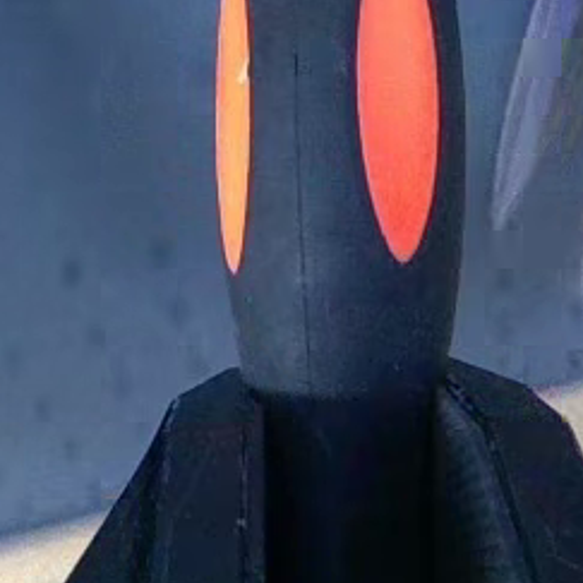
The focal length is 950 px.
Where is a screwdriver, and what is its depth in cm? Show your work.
Location: (341, 164)
Edge pixels: (241, 350), (445, 350)
Apparent span = 445 - 241 = 204 px
Real span ≈ 1.9 cm
Distance from the camera = focal length · real span / apparent span = 950 · 1.9 / 204 = 8.8 cm
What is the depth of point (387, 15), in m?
0.08
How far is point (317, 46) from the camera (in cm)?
8.3
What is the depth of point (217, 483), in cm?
7.4
